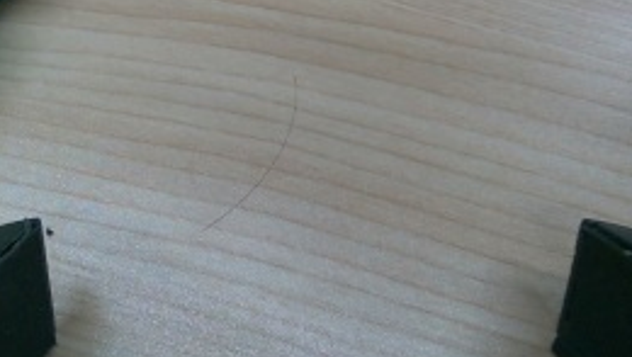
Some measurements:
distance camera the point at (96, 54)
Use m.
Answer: Roughly 0.121 meters.
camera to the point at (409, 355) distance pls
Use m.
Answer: The point at (409, 355) sits about 0.094 meters away.
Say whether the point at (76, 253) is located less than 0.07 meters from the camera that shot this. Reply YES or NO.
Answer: NO
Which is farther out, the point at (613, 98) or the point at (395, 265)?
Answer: The point at (613, 98) is further away.
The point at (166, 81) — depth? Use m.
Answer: Its depth is about 0.119 meters.
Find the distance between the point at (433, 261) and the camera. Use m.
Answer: About 0.103 meters.
